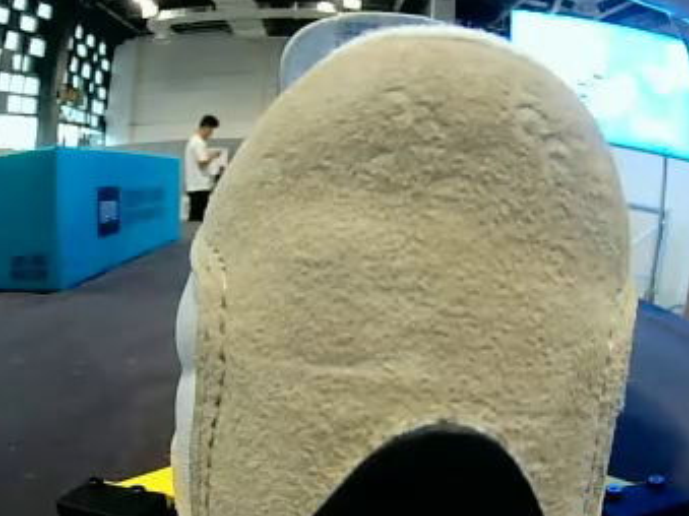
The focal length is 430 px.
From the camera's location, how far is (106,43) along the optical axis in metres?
5.763

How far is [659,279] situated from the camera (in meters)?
2.722

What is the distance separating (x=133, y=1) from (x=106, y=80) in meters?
1.434

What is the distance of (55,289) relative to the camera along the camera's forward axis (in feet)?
1.143

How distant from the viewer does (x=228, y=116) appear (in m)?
6.276

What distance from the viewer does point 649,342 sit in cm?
28.2

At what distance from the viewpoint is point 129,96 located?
5986mm

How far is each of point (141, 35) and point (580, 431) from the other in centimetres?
767.6

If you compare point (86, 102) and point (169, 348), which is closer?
point (169, 348)

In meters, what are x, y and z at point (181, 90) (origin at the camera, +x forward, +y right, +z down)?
(6.102, -2.580, -2.672)

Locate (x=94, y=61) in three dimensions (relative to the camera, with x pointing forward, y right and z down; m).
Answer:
(5.641, -4.104, -3.271)

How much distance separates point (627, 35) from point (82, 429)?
2319 millimetres

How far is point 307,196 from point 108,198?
0.476 meters

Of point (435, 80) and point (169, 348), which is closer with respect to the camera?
point (435, 80)

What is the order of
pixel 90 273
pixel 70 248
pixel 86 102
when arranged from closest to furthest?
pixel 70 248
pixel 90 273
pixel 86 102

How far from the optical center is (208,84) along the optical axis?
6145 millimetres

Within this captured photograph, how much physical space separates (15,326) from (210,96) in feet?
22.060

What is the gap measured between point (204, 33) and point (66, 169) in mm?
6962

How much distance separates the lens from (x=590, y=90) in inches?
65.94

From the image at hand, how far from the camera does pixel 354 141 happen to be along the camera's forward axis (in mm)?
53

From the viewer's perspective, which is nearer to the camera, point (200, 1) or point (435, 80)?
point (435, 80)

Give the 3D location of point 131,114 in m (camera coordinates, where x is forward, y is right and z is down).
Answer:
(6.043, -3.432, -2.346)

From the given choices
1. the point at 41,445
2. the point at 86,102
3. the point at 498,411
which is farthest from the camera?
the point at 86,102
